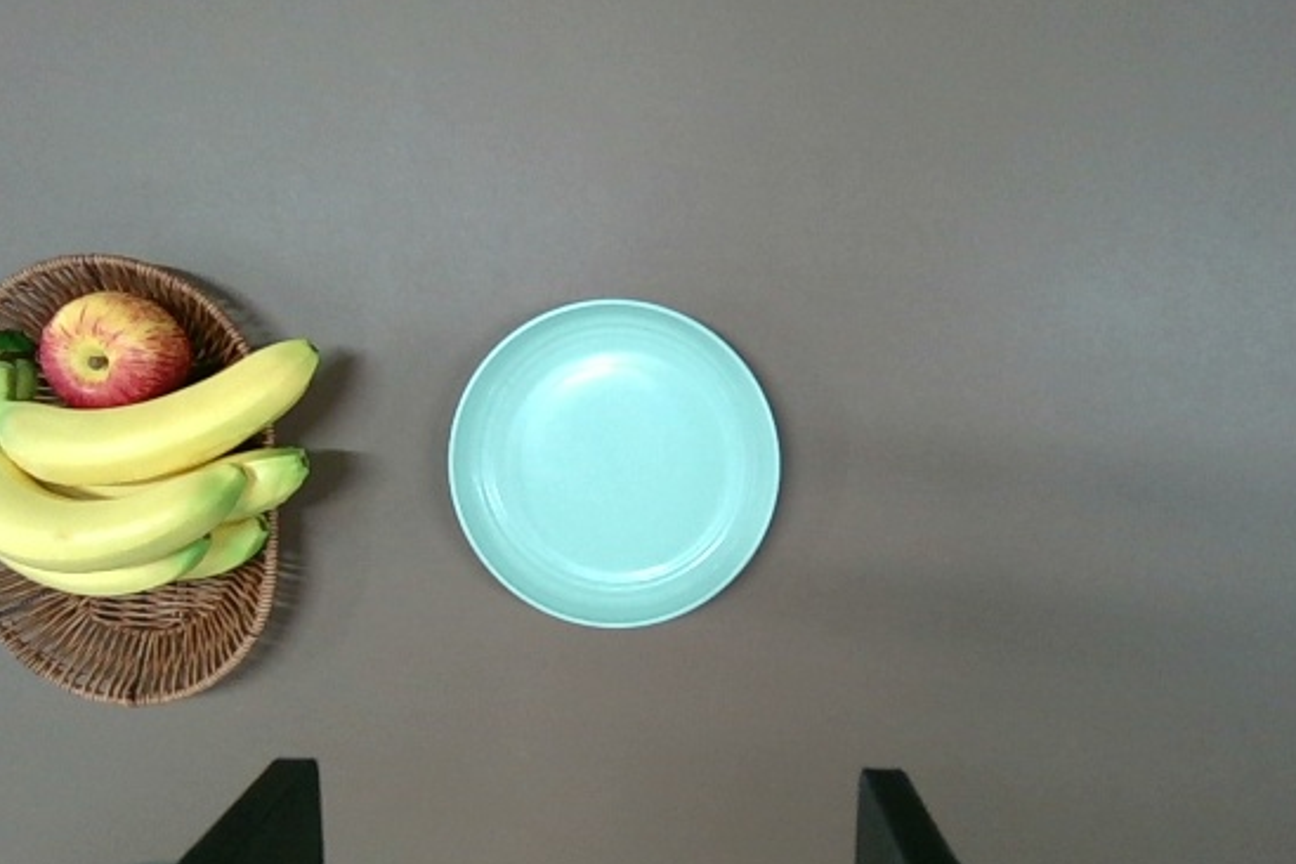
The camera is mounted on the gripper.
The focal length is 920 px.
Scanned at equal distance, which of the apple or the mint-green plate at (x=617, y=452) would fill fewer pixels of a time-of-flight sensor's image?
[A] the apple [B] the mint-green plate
A
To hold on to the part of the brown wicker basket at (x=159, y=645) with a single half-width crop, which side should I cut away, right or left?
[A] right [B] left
A
